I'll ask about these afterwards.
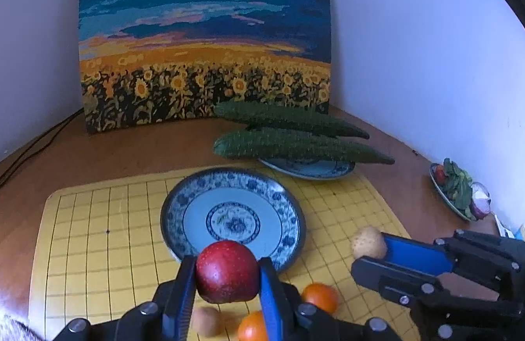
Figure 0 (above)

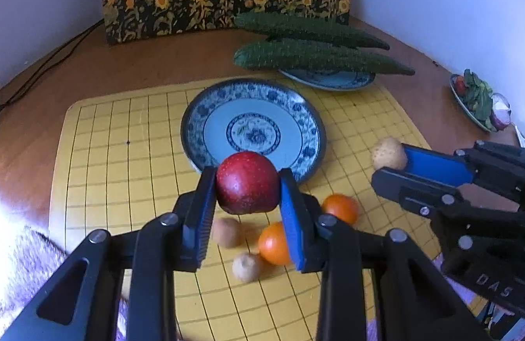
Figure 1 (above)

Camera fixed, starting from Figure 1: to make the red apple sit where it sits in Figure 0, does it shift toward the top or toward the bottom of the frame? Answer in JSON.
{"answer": "toward the bottom"}
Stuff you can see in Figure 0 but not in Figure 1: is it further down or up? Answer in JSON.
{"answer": "up"}
